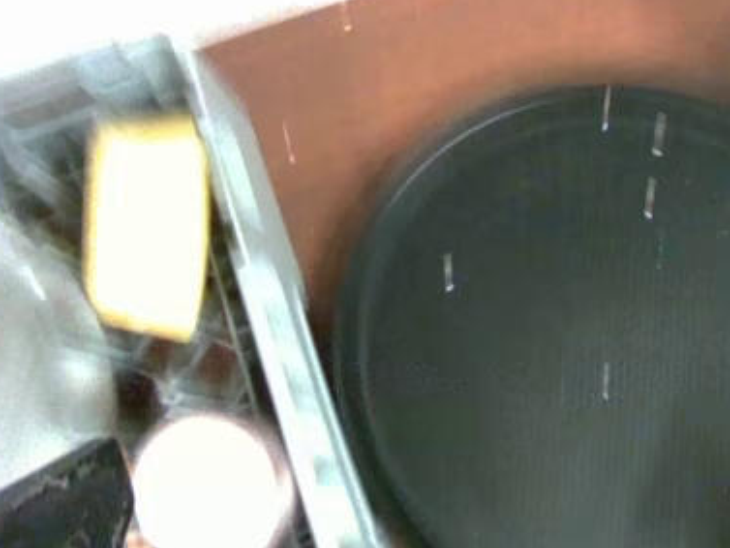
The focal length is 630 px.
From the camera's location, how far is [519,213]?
420mm

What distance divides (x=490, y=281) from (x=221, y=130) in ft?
0.632

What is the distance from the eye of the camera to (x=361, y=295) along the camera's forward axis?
0.414 meters

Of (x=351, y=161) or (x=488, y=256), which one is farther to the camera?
(x=351, y=161)

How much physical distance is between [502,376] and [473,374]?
18 mm

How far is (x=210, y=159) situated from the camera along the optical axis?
0.356 m

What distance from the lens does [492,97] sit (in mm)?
456

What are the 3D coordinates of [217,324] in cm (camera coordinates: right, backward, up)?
(-9.4, -42.3, -3.2)

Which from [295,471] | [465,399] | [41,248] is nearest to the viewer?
[295,471]

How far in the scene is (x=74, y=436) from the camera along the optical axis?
1.352 feet

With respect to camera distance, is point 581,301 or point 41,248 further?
point 41,248

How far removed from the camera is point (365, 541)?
1.083 feet

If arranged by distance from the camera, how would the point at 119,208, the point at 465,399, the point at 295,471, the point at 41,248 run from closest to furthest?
the point at 295,471 < the point at 119,208 < the point at 465,399 < the point at 41,248

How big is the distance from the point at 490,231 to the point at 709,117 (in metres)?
0.170

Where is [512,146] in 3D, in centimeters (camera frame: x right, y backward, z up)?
(10.5, -43.5, 9.1)

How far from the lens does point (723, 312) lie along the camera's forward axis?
14.88 inches

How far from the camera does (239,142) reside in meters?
0.415

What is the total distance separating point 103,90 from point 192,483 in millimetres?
251

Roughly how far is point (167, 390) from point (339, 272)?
13.1 cm

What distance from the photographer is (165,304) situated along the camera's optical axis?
13.14 inches

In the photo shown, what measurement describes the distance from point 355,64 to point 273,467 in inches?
12.15

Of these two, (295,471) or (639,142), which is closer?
(295,471)

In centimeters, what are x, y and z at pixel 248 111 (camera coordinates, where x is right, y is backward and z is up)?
(-8.7, -48.6, 12.4)
